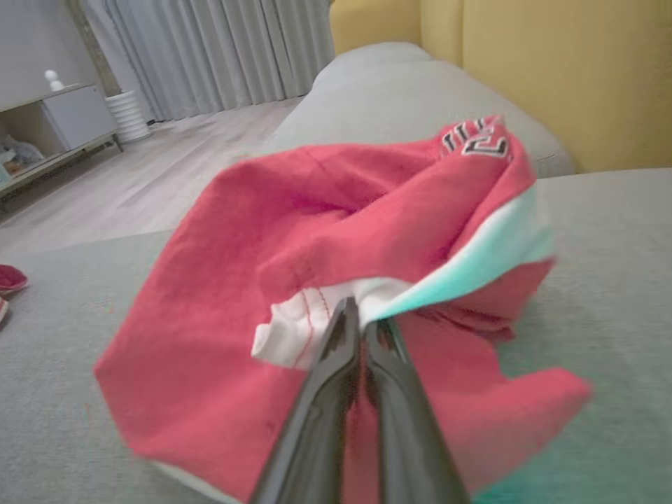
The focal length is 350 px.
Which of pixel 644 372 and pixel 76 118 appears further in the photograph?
pixel 76 118

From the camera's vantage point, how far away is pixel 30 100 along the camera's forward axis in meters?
2.12

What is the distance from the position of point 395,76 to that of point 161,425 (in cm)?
109.2

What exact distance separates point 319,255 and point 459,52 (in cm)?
152.4

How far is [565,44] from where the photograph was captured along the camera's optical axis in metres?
0.54

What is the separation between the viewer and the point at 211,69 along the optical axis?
3.37 metres

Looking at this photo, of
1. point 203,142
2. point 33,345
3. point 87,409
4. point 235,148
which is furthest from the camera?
point 203,142

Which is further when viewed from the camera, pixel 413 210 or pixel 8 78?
pixel 8 78

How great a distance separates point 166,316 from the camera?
0.14 m

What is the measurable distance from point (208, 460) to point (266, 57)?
369.1 centimetres

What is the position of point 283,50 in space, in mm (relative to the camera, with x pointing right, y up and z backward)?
(-463, 1789, -3229)

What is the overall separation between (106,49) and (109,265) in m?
3.62

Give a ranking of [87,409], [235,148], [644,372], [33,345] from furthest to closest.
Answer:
[235,148] > [33,345] > [87,409] > [644,372]

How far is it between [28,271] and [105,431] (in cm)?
28.8

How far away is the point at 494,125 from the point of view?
4.92 inches

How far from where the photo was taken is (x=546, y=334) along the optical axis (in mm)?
165

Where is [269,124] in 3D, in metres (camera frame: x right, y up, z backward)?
(-0.477, 0.911, -2.600)

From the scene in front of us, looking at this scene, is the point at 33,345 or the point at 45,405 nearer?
the point at 45,405

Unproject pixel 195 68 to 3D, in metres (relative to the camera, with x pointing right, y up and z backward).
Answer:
(-1.285, 1.679, -3.370)

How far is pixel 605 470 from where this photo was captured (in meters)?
0.11

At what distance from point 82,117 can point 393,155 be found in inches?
116.95

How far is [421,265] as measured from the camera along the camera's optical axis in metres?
0.10

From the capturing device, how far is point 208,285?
14.7 cm
